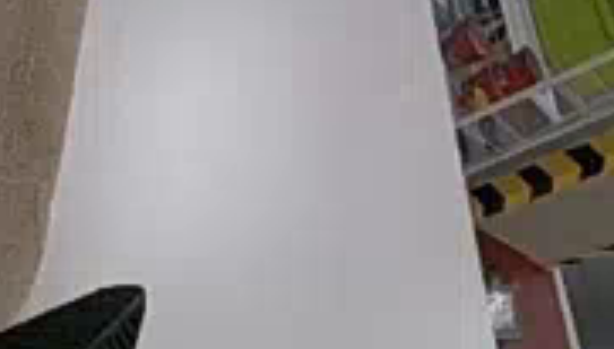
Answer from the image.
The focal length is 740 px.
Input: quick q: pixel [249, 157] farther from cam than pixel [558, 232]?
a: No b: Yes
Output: a
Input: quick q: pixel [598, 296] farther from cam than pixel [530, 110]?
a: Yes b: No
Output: a
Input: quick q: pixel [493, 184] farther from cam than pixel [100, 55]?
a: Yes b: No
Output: a
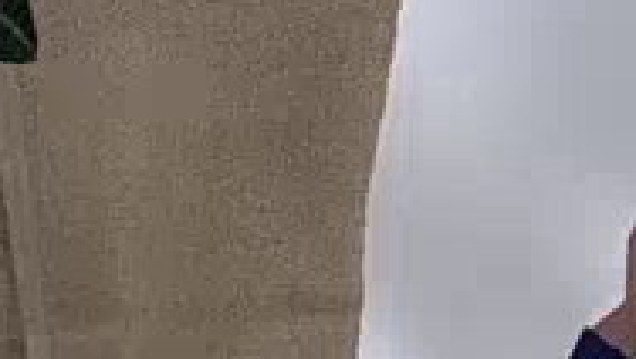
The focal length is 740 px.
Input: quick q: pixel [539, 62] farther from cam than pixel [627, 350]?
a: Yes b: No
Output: b
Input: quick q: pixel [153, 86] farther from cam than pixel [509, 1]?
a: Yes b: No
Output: b
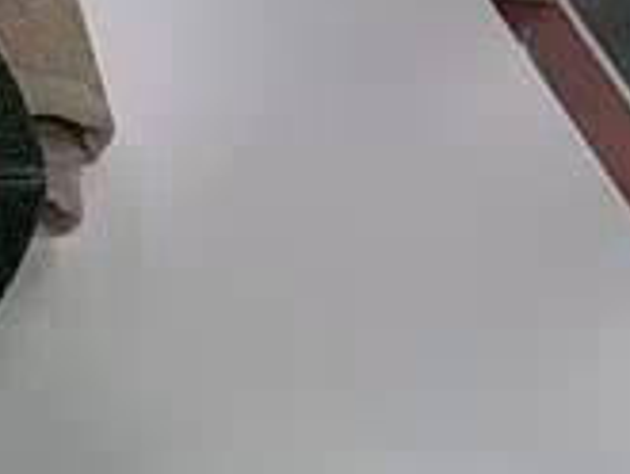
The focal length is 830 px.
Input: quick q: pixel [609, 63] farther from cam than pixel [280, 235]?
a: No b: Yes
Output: b
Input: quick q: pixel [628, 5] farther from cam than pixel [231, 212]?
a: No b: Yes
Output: b
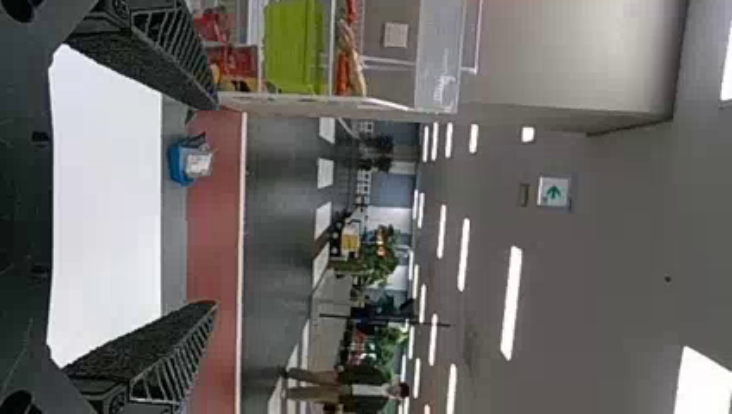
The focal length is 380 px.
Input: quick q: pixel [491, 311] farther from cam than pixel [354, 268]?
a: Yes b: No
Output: b
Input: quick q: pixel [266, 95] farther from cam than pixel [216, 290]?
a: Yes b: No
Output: b
